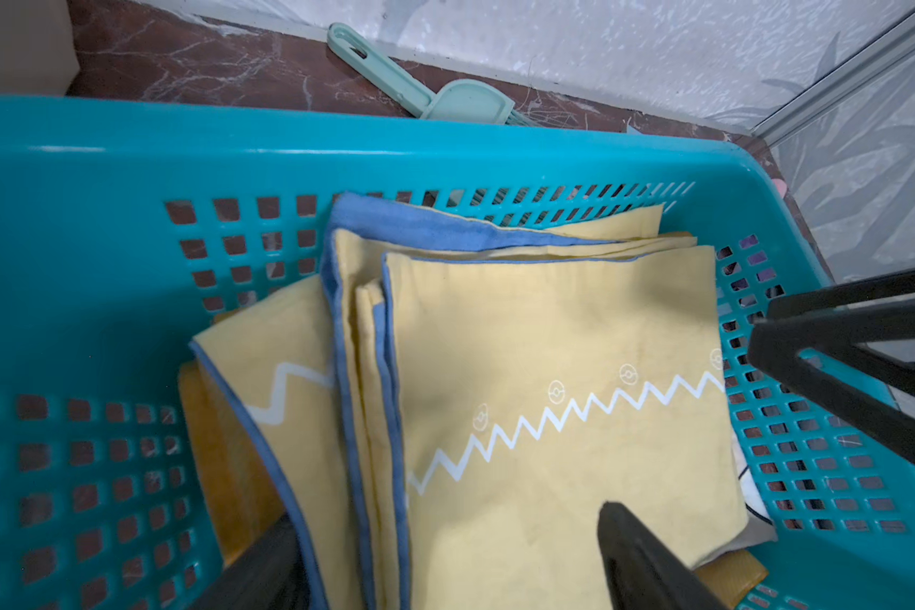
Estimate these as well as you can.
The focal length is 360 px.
In the camera picture, the jaws need to travel toward the teal basket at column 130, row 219 by going up.
Measured against the claw, the teal basket lies left.
